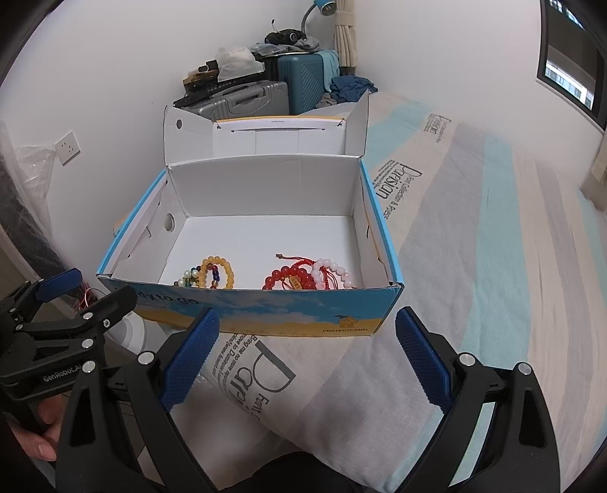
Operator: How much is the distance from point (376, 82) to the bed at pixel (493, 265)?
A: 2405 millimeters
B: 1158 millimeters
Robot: B
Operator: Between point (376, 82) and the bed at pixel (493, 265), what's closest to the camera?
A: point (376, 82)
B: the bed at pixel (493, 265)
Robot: B
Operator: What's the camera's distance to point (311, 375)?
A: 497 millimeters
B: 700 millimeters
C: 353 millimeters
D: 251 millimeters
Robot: D
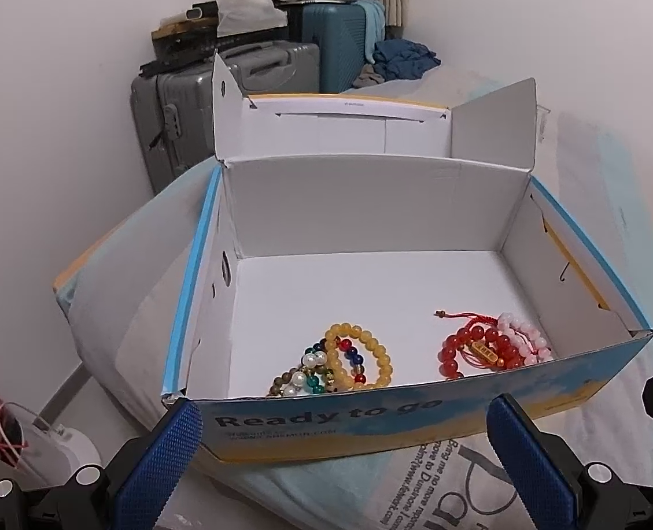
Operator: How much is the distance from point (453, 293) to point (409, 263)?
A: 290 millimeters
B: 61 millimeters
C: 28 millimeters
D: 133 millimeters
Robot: B
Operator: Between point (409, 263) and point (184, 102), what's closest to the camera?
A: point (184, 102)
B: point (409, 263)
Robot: B
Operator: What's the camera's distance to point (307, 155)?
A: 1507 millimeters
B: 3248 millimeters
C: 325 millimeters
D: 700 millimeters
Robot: C
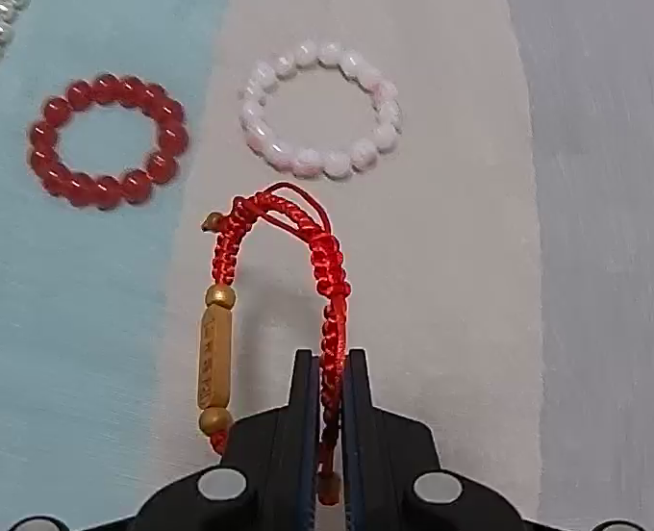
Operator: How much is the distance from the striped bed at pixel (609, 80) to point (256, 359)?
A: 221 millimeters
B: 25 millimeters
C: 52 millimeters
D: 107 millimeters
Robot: A
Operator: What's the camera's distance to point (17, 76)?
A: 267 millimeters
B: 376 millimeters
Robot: A
